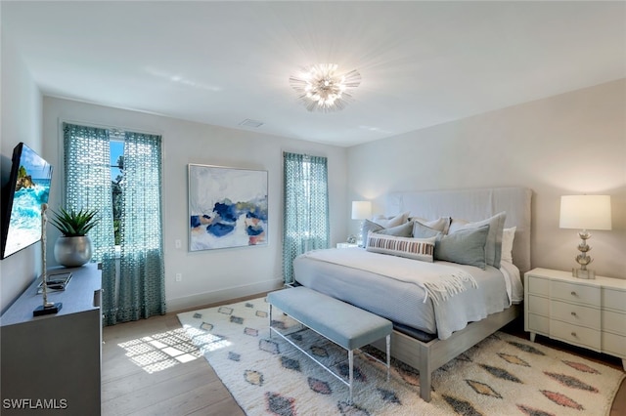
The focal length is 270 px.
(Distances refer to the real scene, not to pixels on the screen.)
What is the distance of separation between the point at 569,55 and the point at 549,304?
7.26 ft

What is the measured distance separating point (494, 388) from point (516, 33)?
257 cm

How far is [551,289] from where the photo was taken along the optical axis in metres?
2.61

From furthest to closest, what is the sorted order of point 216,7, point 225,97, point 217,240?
point 217,240 > point 225,97 > point 216,7

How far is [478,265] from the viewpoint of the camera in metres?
2.63

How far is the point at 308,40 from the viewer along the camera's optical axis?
1.92 metres

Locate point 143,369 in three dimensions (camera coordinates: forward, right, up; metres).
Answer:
(2.32, -1.46, -1.39)

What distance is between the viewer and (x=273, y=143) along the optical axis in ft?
14.8

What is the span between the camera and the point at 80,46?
6.51 feet

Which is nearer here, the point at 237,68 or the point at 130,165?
the point at 237,68

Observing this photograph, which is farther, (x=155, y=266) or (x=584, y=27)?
(x=155, y=266)

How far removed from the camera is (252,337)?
286 centimetres

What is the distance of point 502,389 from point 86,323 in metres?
2.82

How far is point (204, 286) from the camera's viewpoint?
3867 mm

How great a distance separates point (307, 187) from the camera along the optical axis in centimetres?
486

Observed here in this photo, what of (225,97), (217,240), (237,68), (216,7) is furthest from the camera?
(217,240)

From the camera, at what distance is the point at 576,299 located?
2.46 metres

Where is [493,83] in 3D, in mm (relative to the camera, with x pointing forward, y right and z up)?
(2623, 1748, 1208)

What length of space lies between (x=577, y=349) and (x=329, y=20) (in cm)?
364

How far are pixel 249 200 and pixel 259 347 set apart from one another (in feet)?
7.23

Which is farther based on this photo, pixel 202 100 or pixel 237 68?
pixel 202 100

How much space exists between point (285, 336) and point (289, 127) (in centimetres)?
286

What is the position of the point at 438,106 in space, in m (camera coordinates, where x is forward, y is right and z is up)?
(3.24, 1.50, 1.21)
